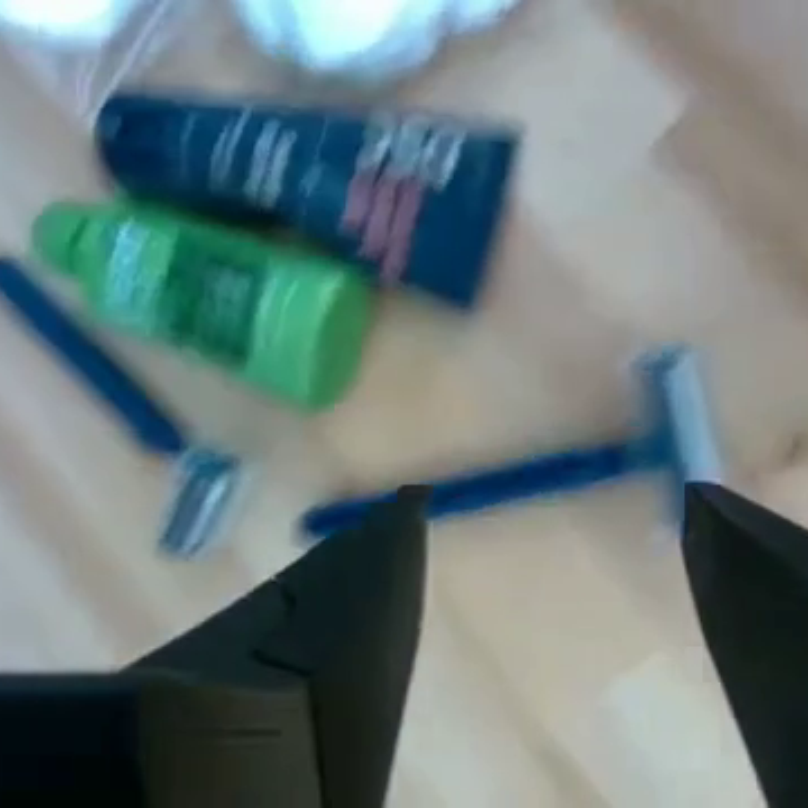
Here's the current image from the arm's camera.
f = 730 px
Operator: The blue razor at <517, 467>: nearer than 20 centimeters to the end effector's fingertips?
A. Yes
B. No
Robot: A
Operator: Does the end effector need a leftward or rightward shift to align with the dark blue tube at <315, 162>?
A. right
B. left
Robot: B
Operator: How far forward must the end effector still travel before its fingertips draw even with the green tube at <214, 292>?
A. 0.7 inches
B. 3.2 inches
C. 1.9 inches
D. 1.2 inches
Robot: B
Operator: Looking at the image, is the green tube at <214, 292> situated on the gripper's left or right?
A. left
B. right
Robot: A
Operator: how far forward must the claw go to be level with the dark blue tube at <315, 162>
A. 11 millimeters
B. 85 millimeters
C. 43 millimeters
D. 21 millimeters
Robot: B
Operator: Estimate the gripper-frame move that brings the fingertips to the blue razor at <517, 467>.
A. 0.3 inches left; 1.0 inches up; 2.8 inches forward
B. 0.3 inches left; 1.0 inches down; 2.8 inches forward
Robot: B
